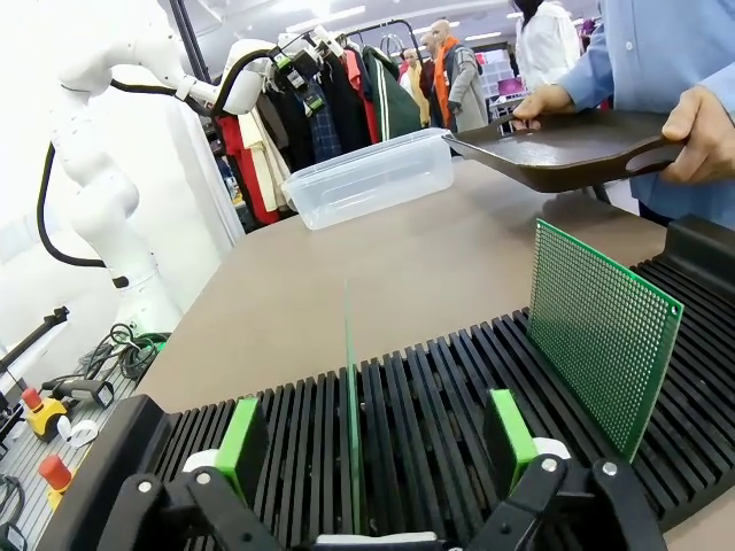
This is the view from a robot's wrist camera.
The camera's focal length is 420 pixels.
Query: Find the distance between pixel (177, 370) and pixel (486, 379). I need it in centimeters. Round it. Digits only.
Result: 33
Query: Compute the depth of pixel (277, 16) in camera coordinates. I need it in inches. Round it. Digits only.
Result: 158
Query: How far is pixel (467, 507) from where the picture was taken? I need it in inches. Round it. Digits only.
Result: 6
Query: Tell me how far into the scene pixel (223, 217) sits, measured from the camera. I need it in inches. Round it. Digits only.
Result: 84
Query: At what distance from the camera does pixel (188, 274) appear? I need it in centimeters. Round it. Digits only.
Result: 195
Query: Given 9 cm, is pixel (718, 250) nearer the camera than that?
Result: no
